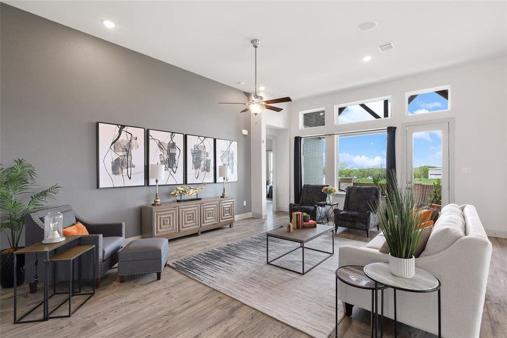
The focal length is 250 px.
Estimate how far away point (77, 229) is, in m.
2.950
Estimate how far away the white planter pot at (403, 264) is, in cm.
167.7
